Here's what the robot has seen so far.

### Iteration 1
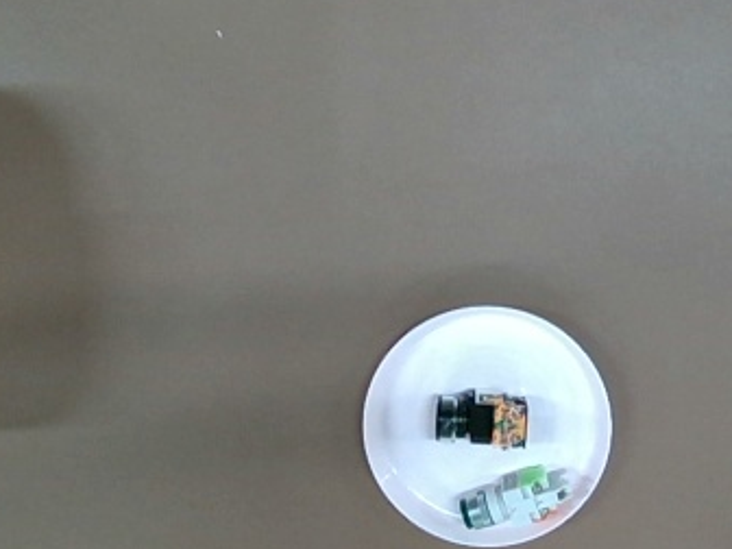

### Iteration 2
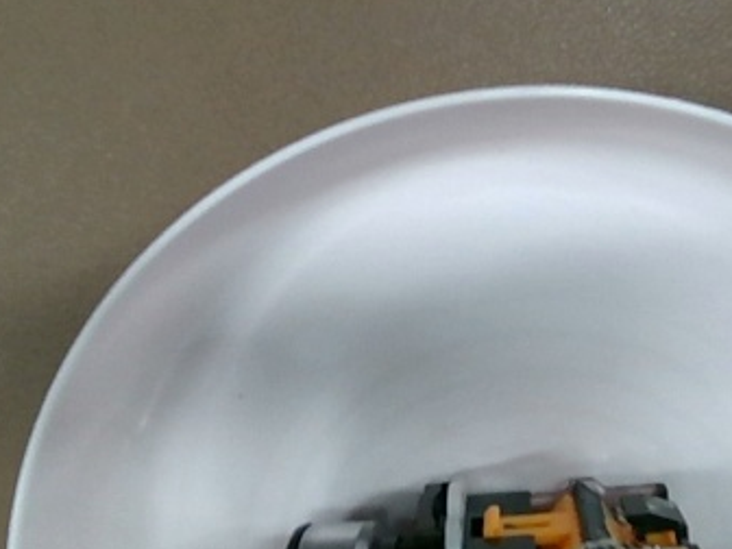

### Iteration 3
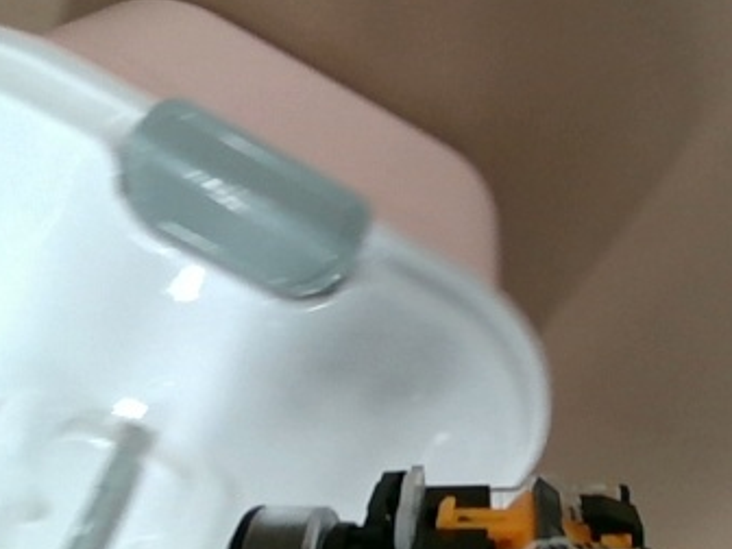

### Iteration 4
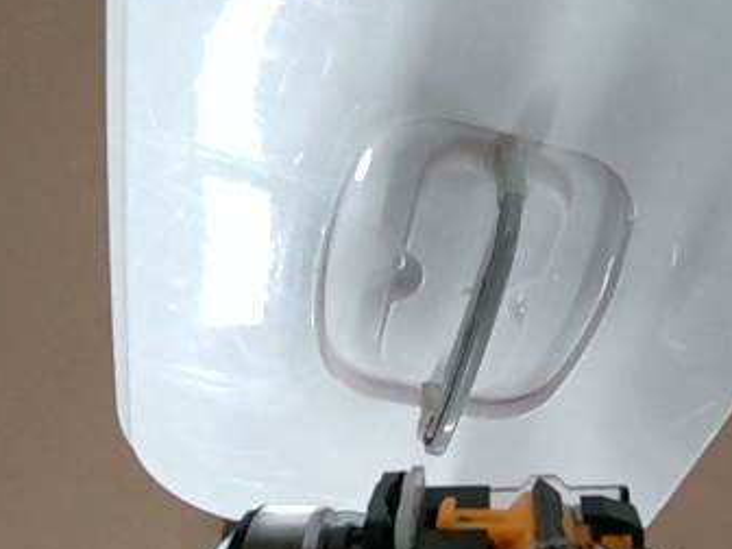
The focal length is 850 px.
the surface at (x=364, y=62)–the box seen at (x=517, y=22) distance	44 millimetres
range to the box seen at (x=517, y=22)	227 millimetres
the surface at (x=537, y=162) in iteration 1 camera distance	607 millimetres
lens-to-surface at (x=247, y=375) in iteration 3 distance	271 millimetres
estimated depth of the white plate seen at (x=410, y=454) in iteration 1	644 millimetres
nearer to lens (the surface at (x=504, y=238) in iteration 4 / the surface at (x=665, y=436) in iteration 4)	the surface at (x=504, y=238) in iteration 4
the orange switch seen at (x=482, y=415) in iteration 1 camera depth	616 millimetres
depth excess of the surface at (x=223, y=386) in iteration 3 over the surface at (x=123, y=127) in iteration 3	43 millimetres
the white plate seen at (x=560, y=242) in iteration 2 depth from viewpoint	138 millimetres
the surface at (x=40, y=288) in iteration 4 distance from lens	532 millimetres
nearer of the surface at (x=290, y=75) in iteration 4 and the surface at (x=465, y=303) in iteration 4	the surface at (x=290, y=75) in iteration 4
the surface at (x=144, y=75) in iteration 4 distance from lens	250 millimetres
